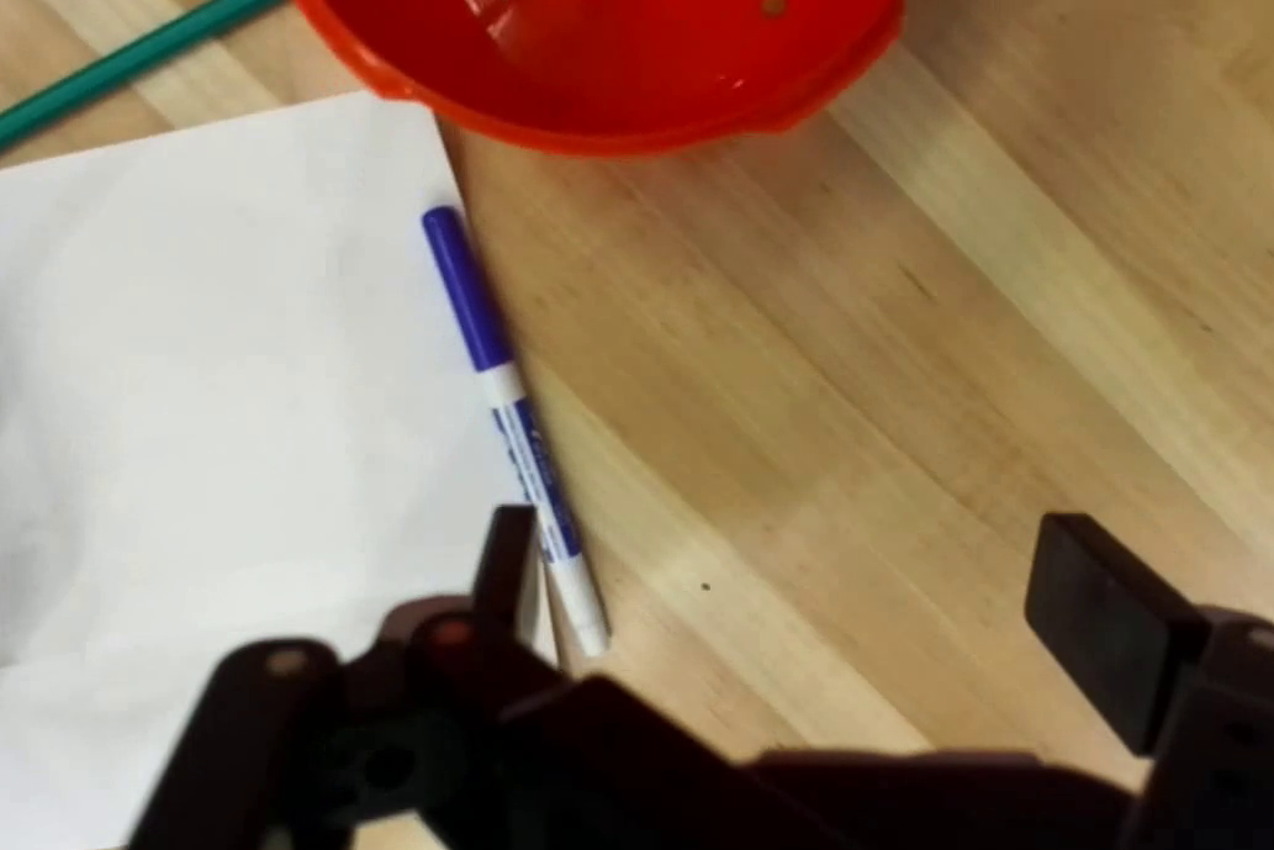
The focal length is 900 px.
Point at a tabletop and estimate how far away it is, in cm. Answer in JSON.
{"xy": [893, 371], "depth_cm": 26.2}
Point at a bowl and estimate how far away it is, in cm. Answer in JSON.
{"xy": [622, 74], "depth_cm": 25.1}
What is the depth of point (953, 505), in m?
0.27
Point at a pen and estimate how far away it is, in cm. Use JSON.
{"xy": [519, 431], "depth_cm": 26.2}
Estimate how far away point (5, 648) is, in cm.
29.2
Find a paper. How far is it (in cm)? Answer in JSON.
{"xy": [216, 407], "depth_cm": 27.5}
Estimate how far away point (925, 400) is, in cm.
26.3
